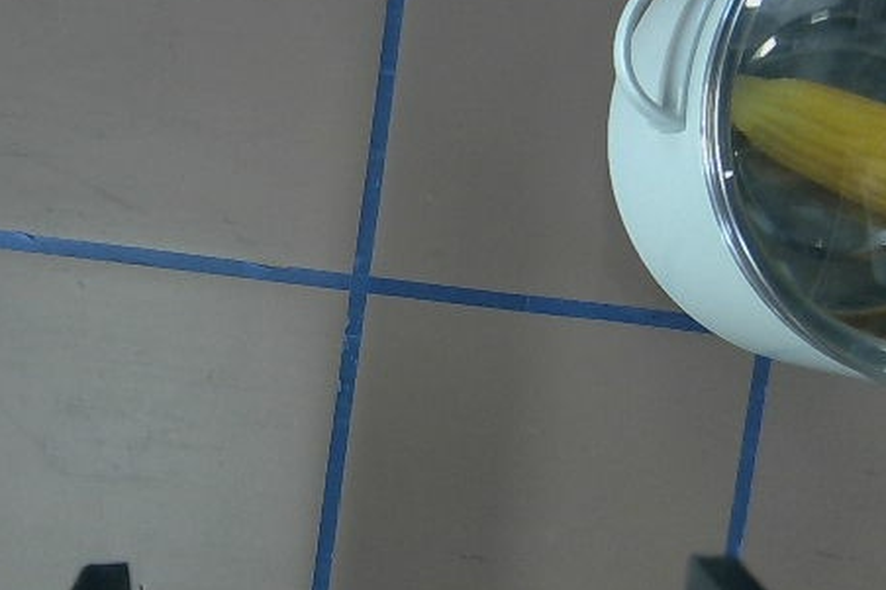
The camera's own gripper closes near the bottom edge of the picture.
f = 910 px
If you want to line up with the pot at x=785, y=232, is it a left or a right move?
right
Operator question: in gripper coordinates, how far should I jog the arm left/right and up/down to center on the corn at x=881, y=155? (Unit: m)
0.25 m to the right and 0.08 m up
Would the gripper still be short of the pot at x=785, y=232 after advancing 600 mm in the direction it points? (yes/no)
no
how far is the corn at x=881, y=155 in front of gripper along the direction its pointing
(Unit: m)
0.28 m
